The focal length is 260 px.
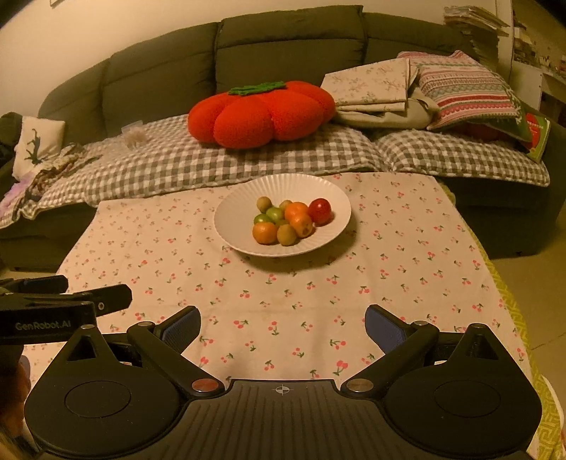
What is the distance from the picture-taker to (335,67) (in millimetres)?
801

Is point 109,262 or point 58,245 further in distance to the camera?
point 58,245

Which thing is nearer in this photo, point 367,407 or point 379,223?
point 367,407

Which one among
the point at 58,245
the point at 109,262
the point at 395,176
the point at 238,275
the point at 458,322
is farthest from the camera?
the point at 58,245

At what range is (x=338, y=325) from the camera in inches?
11.40

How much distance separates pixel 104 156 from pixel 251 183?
660 millimetres

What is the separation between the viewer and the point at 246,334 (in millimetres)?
293

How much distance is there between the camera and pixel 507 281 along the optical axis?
64.4 cm

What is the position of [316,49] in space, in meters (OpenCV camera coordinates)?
(0.121, -0.726, 0.778)

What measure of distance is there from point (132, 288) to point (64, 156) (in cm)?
92.4

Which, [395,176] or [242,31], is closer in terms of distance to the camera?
[395,176]

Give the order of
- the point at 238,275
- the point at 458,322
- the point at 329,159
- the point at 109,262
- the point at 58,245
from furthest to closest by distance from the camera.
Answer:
the point at 58,245 → the point at 329,159 → the point at 109,262 → the point at 238,275 → the point at 458,322

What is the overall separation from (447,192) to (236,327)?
50.3 cm

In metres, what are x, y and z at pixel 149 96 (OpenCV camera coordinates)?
(-0.569, -0.630, 0.884)

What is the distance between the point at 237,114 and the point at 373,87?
0.395 metres

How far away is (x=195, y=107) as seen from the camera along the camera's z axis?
57.6 centimetres

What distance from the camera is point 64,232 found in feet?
2.129

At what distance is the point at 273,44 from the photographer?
0.794 m

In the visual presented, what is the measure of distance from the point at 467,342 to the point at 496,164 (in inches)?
26.97

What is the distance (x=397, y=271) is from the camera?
336mm

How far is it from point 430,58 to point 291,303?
0.840 meters

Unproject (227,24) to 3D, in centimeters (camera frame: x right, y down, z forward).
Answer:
(-23.3, -92.1, 79.9)

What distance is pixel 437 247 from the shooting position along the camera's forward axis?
356mm
